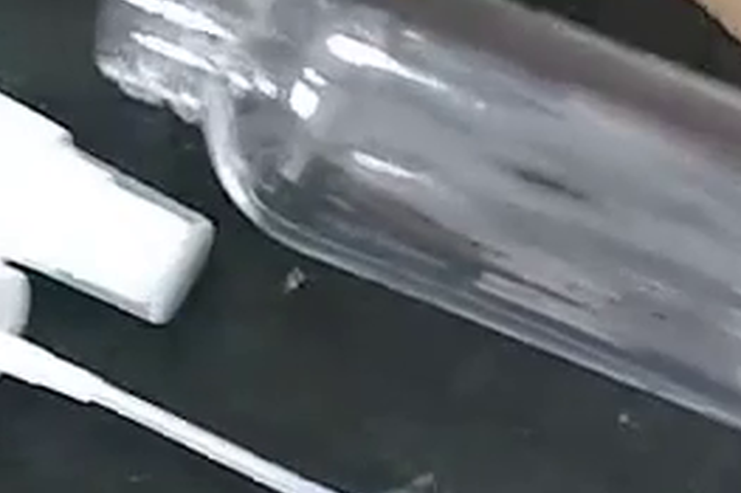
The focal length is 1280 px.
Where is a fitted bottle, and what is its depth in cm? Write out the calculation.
Location: (435, 136)
Edges: (454, 310), (569, 25)
Size in pixels = √((569 - 454)² + (310 - 25)²) = 307 px
Real size ≈ 4.1 cm
Depth = focal length · real size / size in pixels = 1280 · 4.1 / 307 = 17.1 cm
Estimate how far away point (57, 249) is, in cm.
17.7
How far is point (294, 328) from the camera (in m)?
0.19
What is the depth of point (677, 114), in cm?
16.6
